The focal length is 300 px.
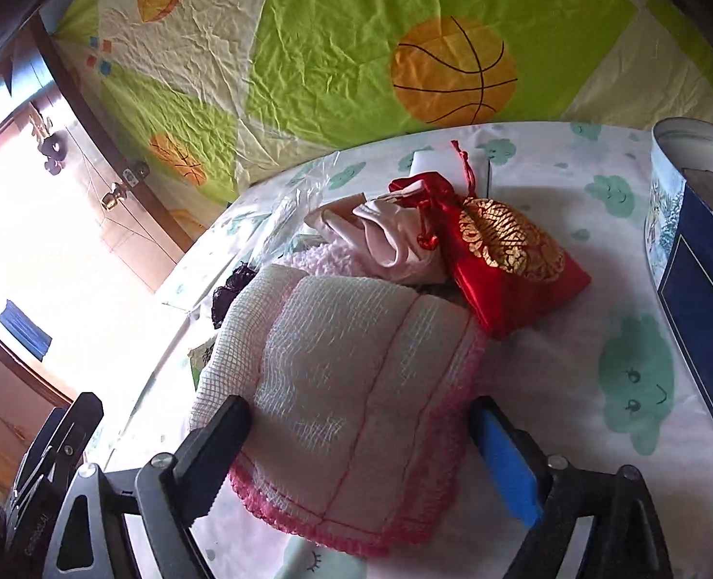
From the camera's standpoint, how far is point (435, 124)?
0.33 metres

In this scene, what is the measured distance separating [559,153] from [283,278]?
276mm

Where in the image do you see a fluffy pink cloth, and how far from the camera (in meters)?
[321,262], 0.144 meters

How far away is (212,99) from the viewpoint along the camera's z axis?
370mm

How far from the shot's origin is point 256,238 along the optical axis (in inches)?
13.17

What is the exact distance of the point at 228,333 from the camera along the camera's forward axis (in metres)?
0.11

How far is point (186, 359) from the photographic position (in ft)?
0.78

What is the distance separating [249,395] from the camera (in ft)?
0.33

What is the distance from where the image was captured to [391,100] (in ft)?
1.02

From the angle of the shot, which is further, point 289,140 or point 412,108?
point 289,140

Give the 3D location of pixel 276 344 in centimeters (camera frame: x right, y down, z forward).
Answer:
(-3.0, 2.0, 10.6)

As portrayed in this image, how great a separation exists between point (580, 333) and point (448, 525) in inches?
4.09

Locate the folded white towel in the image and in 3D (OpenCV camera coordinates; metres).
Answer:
(355,385), at (0.000, 0.032, 0.096)

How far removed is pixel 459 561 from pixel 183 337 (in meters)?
0.30

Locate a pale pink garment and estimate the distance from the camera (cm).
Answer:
(393, 240), 13.2 cm

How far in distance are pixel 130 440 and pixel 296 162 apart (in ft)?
1.52

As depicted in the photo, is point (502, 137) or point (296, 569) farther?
point (502, 137)

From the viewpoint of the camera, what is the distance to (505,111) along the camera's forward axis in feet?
0.90

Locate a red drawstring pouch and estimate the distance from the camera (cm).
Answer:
[504,255], 11.4 cm

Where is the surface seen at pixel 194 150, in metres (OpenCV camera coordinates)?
(-0.317, -0.283, 0.479)

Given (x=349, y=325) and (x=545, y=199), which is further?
(x=545, y=199)
